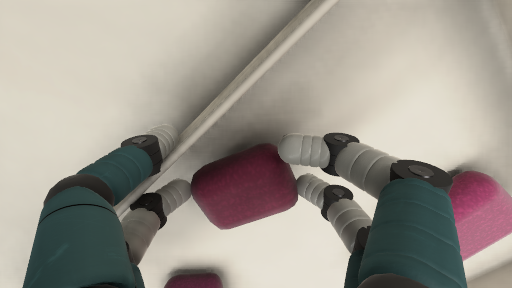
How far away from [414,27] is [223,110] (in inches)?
5.22

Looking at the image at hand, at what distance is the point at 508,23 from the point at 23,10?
11.35 inches

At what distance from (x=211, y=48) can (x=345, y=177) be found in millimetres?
112

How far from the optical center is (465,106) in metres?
0.156

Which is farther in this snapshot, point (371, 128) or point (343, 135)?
point (371, 128)

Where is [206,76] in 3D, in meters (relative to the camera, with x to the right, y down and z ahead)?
(-0.034, -0.046, 0.146)

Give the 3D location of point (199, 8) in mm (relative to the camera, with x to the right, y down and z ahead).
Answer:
(-34, -82, 129)

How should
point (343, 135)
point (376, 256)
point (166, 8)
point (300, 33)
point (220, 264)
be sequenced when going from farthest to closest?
point (220, 264) → point (166, 8) → point (343, 135) → point (300, 33) → point (376, 256)

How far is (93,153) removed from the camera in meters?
0.168

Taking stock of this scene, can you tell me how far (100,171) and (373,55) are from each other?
162mm

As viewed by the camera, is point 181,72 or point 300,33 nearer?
point 300,33

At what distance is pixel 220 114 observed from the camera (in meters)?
0.095

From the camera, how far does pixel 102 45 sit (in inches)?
5.33

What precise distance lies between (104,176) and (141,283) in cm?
4.4

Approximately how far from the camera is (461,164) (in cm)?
17.8

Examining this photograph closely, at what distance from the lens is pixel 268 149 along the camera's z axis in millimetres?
127

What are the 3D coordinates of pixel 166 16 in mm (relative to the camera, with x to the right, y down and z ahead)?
(-54, -77, 130)

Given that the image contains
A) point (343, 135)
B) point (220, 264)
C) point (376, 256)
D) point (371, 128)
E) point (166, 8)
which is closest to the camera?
point (376, 256)

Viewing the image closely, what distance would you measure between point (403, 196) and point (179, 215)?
179 mm

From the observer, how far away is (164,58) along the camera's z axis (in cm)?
14.0

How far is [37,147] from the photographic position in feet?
0.539

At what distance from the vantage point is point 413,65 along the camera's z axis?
143mm

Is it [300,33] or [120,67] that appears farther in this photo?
[120,67]
